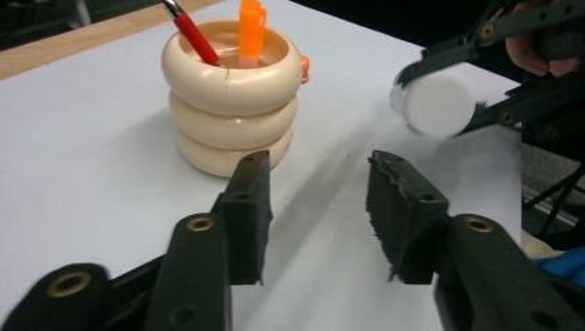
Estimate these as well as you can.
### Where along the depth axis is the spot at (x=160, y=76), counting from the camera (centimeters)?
Somewhere near 34.5 centimeters.

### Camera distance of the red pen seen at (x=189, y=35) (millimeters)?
About 210 millimeters from the camera.

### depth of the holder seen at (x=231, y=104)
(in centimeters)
That's 19.6 centimeters.

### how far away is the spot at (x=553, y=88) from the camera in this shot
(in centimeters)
Maybe 15.5 centimeters.

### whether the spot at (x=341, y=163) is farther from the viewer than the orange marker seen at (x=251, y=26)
Yep.

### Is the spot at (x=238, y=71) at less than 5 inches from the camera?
Nope.

